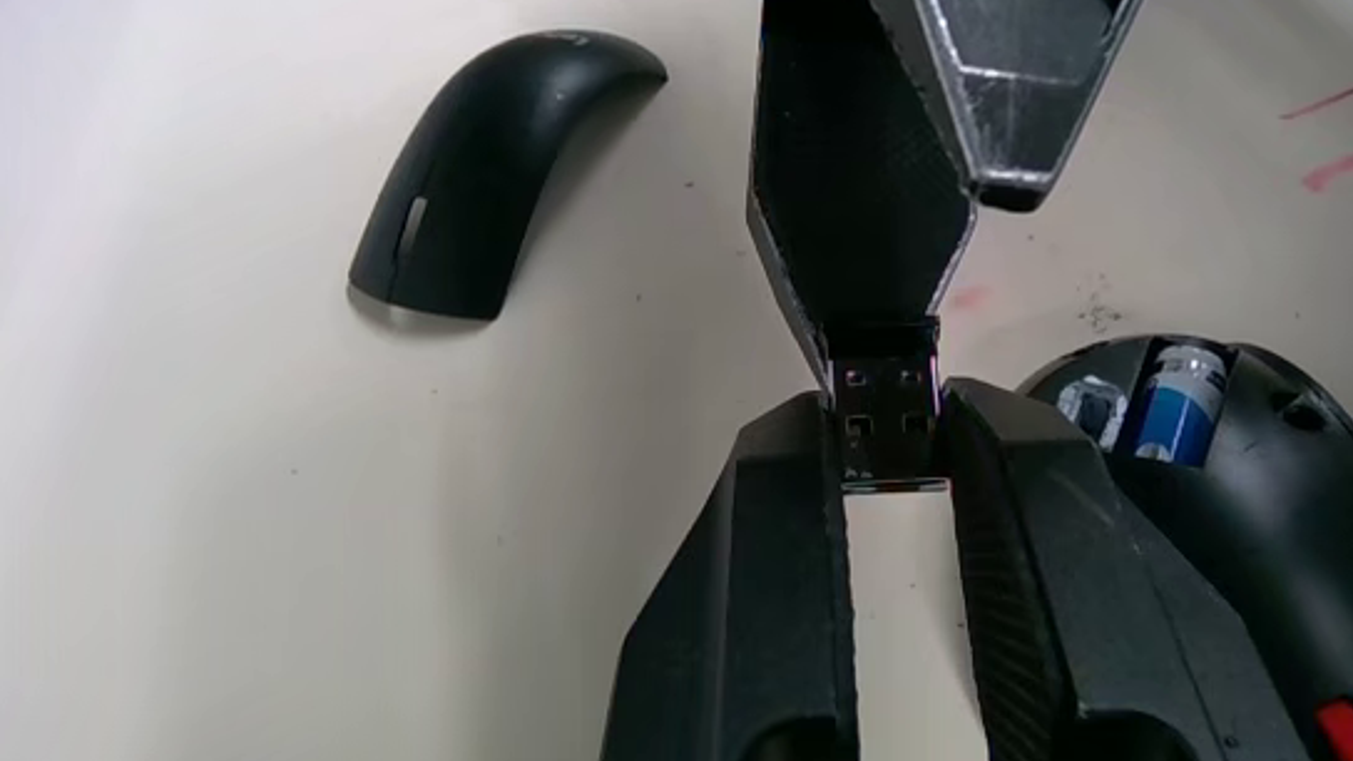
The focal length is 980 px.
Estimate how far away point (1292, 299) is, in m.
0.203
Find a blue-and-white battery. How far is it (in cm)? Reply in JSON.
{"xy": [1185, 389], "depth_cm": 16.7}
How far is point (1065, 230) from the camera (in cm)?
23.0
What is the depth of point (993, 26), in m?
0.064
